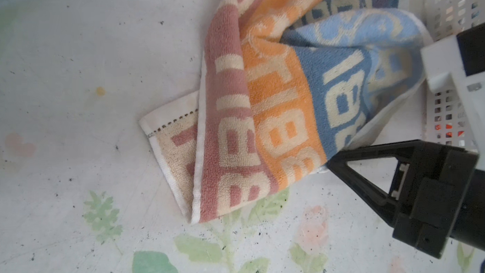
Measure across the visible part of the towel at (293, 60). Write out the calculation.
Real span ≈ 24.1 cm
Edge pixels: (146, 134), (397, 9)
Apparent span = √((397 - 146)² + (134 - 9)²) = 280 px
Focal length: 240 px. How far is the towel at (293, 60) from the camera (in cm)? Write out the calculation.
Distance = focal length × real span / apparent span = 240 × 24.1 / 280 = 20.7 cm
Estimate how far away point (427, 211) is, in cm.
15.8
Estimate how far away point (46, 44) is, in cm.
15.5
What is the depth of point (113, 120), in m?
0.171
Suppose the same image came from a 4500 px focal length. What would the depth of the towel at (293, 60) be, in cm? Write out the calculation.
Distance = focal length × real span / apparent span = 4500 × 24.1 / 280 = 387.3 cm
